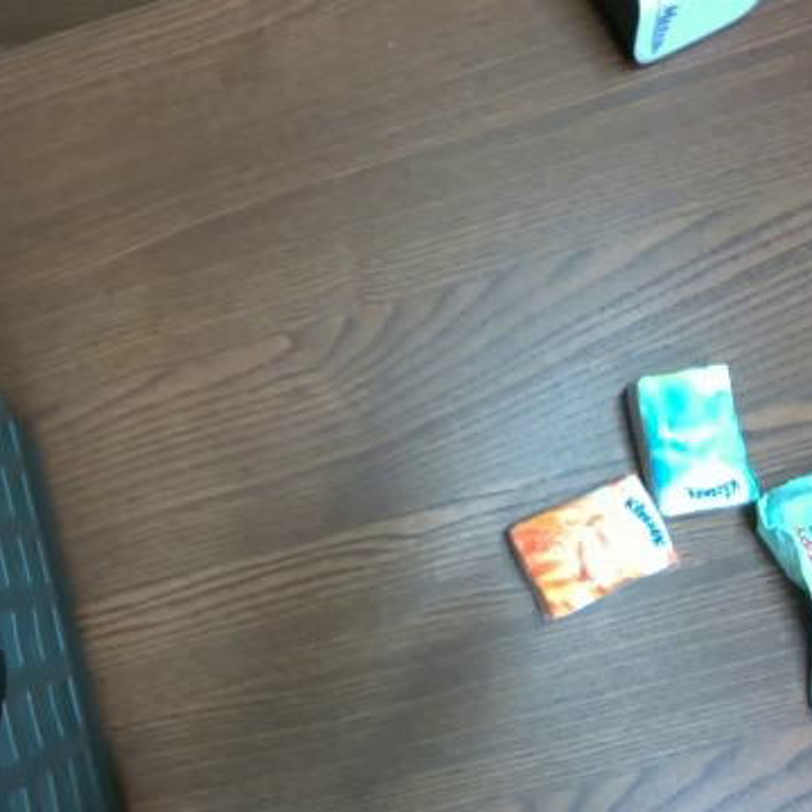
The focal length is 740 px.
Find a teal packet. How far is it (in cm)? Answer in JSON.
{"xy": [682, 404], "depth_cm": 38.4}
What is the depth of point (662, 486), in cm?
38.1
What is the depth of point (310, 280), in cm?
44.7
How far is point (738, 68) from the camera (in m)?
0.443
